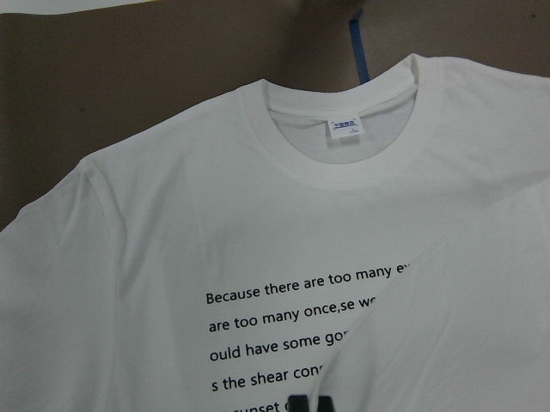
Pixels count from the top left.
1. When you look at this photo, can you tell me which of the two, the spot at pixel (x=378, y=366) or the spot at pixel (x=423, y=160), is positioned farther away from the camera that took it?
The spot at pixel (x=423, y=160).
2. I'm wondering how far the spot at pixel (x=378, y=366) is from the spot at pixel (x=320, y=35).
0.314 m.
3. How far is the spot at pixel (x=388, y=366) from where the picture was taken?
0.313 m.
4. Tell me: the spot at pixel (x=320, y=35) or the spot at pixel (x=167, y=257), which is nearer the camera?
The spot at pixel (x=167, y=257).
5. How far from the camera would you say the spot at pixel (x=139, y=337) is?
0.327 m.
